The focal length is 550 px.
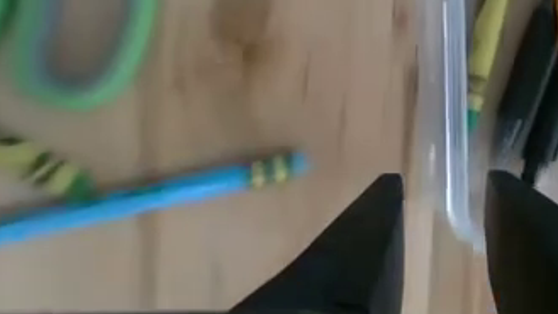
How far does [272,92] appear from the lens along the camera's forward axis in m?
0.172

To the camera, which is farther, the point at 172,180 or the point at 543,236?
the point at 172,180

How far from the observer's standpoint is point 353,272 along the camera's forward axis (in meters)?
0.068

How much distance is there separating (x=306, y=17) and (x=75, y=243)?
0.093 metres

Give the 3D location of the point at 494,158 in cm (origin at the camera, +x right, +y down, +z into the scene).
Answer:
(7.5, 0.1, 18.3)

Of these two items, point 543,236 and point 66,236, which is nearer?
point 543,236

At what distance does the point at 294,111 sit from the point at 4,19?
81 millimetres

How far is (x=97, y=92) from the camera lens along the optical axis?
0.162 meters

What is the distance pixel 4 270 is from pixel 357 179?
0.103 meters

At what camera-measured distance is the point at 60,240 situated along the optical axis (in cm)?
17.4

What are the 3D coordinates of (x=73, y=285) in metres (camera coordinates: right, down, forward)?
(-0.057, 0.036, 0.177)

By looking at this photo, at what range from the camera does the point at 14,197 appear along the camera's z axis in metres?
0.170

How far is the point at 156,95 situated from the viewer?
16.9cm

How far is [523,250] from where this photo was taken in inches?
2.94

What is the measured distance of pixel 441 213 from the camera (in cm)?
18.6

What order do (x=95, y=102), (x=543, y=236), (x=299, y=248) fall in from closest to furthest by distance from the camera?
(x=543, y=236), (x=95, y=102), (x=299, y=248)

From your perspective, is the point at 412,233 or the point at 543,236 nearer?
the point at 543,236

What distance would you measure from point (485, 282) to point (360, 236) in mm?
135

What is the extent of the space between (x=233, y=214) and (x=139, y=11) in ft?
0.215

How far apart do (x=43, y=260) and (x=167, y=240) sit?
1.30 inches

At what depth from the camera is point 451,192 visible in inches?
7.27

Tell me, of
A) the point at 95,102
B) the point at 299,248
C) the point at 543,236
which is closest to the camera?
the point at 543,236

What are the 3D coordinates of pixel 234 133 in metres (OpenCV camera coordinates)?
(-0.012, -0.007, 0.173)
